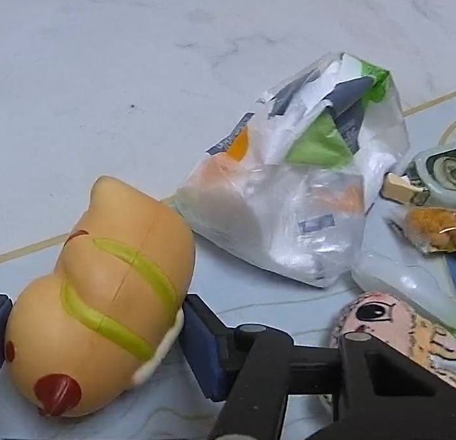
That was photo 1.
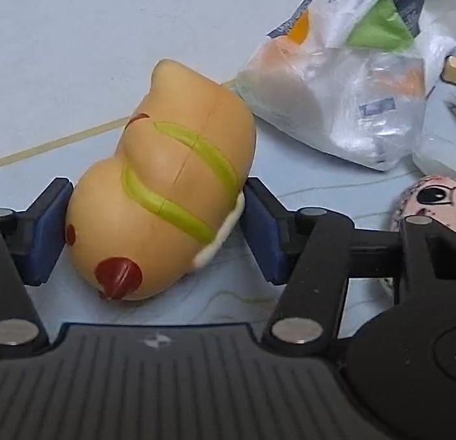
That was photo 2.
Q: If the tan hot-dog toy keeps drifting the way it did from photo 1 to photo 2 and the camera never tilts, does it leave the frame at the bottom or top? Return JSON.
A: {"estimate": "top"}
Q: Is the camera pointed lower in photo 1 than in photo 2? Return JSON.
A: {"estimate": "no"}
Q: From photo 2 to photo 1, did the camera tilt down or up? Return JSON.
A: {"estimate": "up"}
